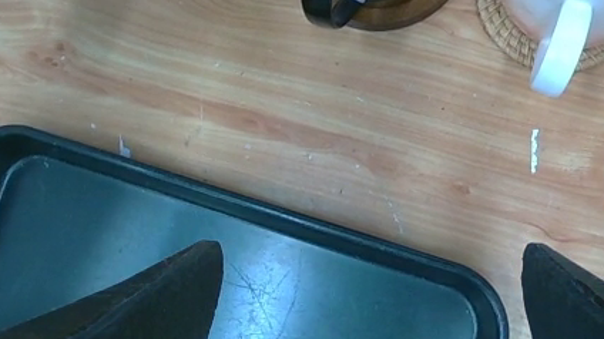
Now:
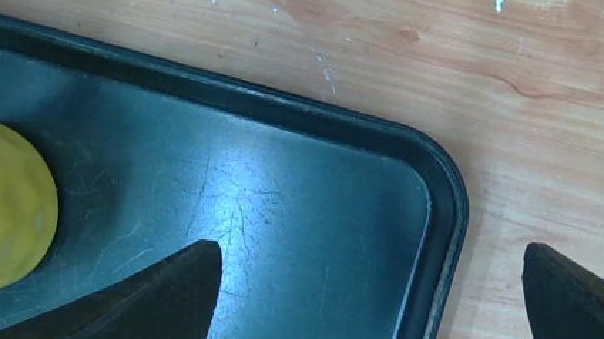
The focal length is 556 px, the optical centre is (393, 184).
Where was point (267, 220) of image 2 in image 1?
[342, 333]
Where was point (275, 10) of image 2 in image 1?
[357, 166]
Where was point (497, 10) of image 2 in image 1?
[532, 171]
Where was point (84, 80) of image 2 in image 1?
[206, 214]
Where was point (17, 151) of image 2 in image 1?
hidden
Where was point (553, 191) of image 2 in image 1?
hidden
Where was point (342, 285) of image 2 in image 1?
out of view
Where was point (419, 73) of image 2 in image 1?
[469, 219]
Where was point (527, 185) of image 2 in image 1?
hidden
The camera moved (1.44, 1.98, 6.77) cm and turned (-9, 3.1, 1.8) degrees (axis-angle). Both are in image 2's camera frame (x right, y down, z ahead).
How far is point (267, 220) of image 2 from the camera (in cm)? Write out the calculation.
Same point in image 1: (342, 333)
Lens distortion: small
With the camera's turn undone = (342, 333) rotated by (9, -3.1, -1.8) degrees = (317, 245)
Parallax in x = 317 − 267 = 50 px
Pixels from centre = 317 − 393 = -76 px
Depth = (focal length × move right − pixels from centre × move ahead) ÷ parallax = (556 × 1.44 − (-76) × 6.77) ÷ 50 = (800.64 − (-514.52)) ÷ 50 = 1315.16 ÷ 50 = 26.3 cm
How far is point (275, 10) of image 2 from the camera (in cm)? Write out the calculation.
Same point in image 1: (357, 166)
Lens distortion: small
With the camera's turn undone = (357, 166) rotated by (9, -3.1, -1.8) degrees = (324, 79)
Parallax in y = 79 − 10 = 69 px
Pixels from centre = 79 − 184 = -105 px
Depth = (focal length × move down − pixels from centre × move ahead) ÷ parallax = (556 × 1.98 − (-105) × 6.77) ÷ 69 = (1100.88 − (-710.85)) ÷ 69 = 1811.73 ÷ 69 = 26.3 cm
